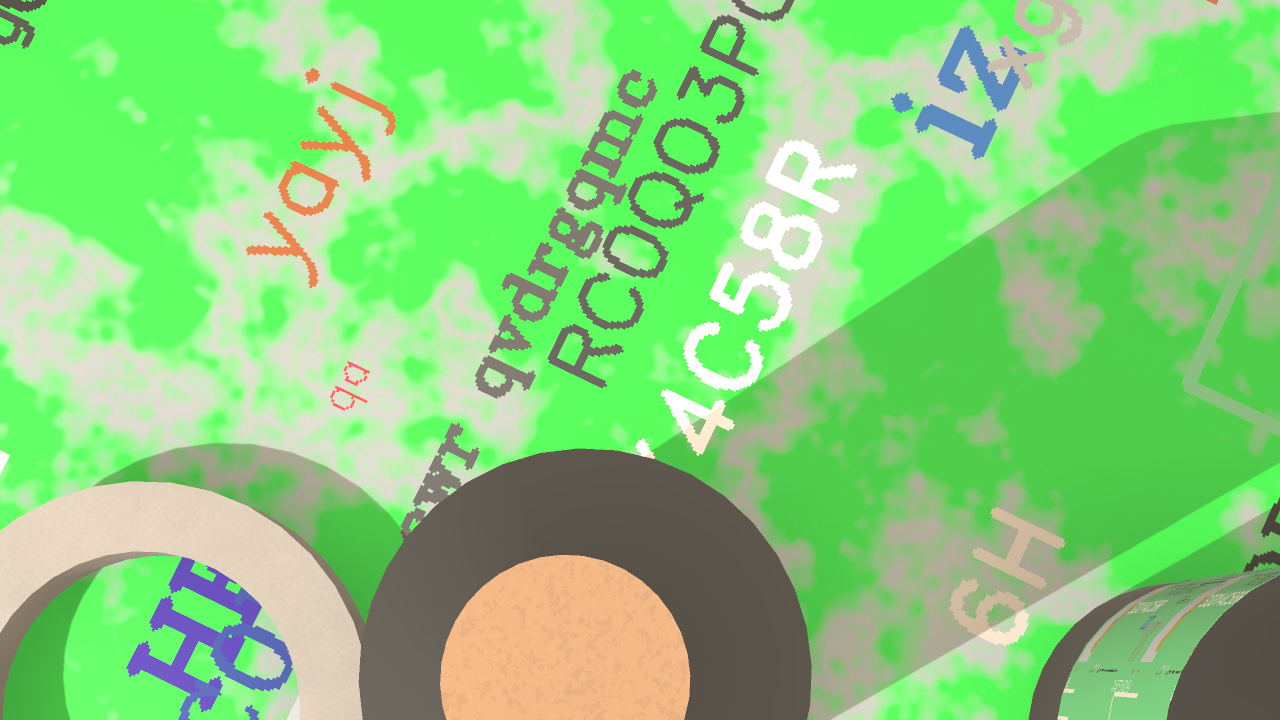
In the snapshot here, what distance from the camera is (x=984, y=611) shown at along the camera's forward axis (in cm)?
58.7

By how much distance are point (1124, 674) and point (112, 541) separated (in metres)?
0.24

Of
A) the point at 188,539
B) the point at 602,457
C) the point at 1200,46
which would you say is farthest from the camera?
the point at 1200,46

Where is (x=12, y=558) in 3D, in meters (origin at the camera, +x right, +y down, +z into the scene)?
(-0.148, 0.047, 0.564)

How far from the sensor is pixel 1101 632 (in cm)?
54.0

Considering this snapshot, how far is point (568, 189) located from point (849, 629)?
0.13m

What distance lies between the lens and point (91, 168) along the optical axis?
0.60 meters

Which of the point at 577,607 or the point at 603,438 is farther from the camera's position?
the point at 603,438

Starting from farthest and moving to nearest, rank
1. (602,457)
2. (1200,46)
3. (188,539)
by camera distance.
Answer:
(1200,46)
(188,539)
(602,457)

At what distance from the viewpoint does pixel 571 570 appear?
288 mm

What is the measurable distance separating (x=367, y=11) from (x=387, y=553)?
0.14 metres

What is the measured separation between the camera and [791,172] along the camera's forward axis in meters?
0.60

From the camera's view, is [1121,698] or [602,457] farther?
[1121,698]

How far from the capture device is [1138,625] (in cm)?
50.5

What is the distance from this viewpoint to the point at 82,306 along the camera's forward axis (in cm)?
59.6

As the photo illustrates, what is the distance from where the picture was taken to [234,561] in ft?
1.85

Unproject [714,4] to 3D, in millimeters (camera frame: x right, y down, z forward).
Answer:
(19, -90, 606)

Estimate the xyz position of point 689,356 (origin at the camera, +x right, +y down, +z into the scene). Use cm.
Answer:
(1.2, -0.1, 59.5)

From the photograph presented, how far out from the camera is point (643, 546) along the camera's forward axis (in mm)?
366

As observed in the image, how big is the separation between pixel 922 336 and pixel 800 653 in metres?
0.21

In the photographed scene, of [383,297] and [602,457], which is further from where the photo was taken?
[383,297]

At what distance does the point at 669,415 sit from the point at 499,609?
307mm

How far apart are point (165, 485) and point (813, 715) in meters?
0.17
